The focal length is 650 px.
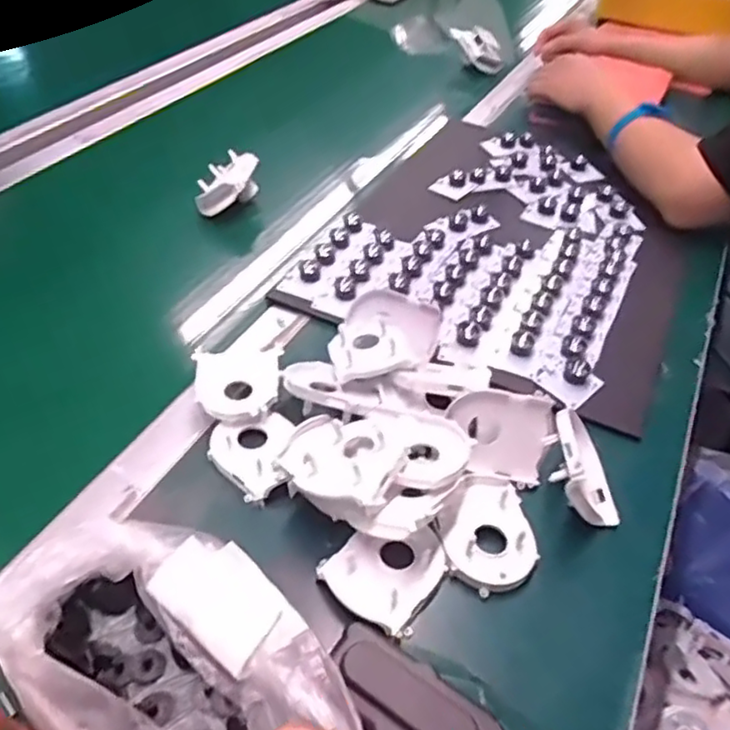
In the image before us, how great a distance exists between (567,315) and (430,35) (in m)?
1.142

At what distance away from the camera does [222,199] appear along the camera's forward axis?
0.716m

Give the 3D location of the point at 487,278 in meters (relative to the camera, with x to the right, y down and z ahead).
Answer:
(0.124, -0.087, 0.655)

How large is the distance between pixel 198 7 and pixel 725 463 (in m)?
2.033

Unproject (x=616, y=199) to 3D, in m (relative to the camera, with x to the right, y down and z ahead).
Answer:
(0.297, -0.195, 0.768)

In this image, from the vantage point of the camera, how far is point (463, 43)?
1.040 m

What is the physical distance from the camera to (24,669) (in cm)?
33.7

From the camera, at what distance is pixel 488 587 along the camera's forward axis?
0.431m

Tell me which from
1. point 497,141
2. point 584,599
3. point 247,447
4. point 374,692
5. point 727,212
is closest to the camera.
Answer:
point 374,692

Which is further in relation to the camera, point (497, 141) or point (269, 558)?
point (497, 141)

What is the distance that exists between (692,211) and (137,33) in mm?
1926

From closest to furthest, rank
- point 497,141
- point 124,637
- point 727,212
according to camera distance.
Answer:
point 124,637, point 727,212, point 497,141

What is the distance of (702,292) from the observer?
67.4 cm

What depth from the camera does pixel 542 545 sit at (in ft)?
1.510

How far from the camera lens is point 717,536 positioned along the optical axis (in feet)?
2.371

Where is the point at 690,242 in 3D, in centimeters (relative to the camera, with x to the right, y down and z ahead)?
(36.7, -13.8, 73.4)

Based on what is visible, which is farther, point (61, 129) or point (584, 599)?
point (61, 129)

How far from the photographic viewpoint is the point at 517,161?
32.51 inches

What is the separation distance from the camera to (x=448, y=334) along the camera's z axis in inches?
23.85

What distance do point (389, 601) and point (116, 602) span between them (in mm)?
175

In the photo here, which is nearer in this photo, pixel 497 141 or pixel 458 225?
pixel 458 225

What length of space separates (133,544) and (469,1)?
1508mm

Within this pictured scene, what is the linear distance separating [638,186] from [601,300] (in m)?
0.274
